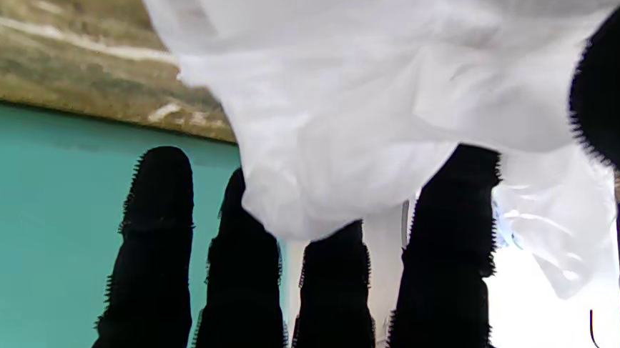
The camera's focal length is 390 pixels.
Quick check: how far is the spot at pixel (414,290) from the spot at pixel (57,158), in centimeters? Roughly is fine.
I get 17 cm.
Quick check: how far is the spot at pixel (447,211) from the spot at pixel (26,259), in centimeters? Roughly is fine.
I get 18 cm.
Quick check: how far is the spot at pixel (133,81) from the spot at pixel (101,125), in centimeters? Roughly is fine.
I get 7 cm.
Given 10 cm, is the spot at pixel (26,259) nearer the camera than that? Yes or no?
no
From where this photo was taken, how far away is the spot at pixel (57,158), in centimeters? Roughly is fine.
19 cm from the camera.
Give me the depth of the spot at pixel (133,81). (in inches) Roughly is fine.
Roughly 6 in.
